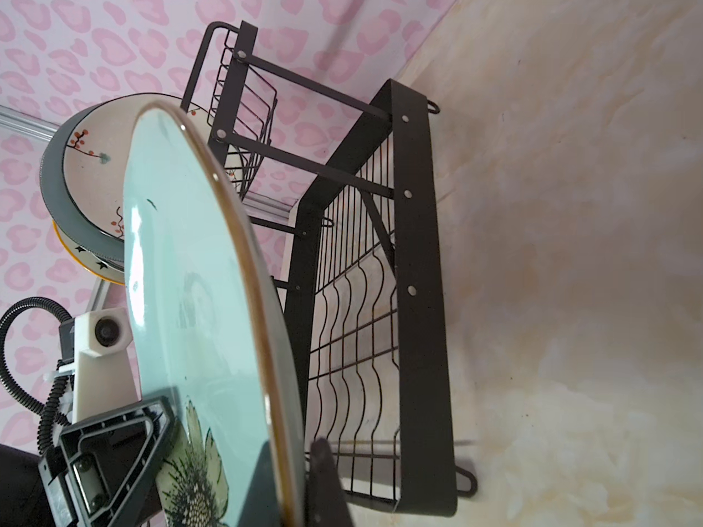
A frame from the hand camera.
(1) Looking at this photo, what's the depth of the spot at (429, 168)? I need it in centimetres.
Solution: Its depth is about 40.7 centimetres.
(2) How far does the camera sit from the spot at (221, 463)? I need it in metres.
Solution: 0.138 metres.
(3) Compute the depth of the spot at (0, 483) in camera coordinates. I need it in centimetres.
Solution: It's about 22.5 centimetres away.
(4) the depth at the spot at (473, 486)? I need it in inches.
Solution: I'd estimate 11.8 inches.
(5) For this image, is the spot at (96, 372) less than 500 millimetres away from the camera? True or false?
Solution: True.
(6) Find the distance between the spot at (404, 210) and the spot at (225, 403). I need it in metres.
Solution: I'd say 0.267 metres.
